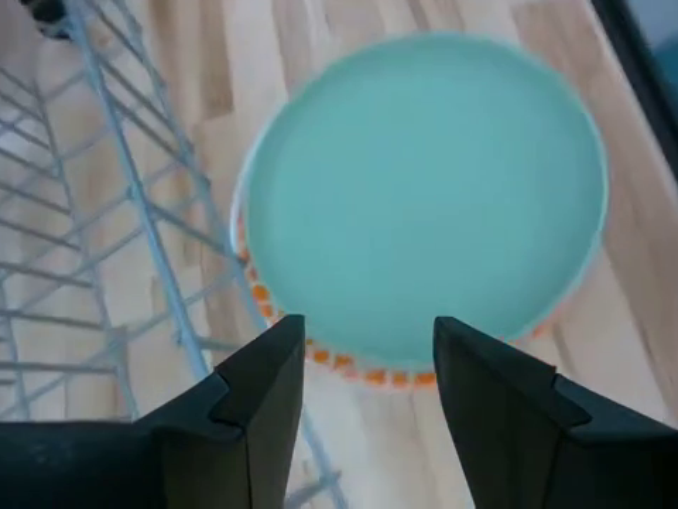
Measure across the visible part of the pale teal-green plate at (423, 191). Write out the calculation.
True size: about 19.7 cm
Edge pixels: (309, 82), (542, 321)
Size in pixels = sqrt((542 - 309)^2 + (321 - 82)^2) = 334 px
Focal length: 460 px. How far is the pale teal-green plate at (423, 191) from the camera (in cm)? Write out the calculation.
Distance from the camera = focal length * true size / size in pixels = 460 * 19.7 / 334 = 27.1 cm
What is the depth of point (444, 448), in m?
0.27
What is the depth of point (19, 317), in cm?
35.0
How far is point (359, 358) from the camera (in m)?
0.25
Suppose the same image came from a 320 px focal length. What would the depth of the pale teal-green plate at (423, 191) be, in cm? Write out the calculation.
Distance from the camera = focal length * true size / size in pixels = 320 * 19.7 / 334 = 18.9 cm
